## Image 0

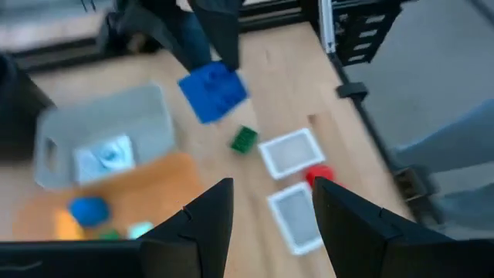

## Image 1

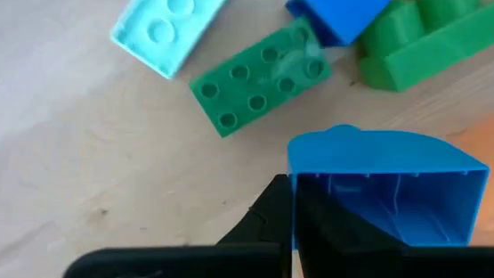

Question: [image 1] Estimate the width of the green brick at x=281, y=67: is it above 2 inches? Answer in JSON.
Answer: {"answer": false}

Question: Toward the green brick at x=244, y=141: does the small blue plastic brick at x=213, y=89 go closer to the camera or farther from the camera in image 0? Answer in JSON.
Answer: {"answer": "farther"}

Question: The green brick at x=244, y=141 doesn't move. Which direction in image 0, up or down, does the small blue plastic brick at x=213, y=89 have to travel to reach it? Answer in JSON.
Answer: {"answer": "down"}

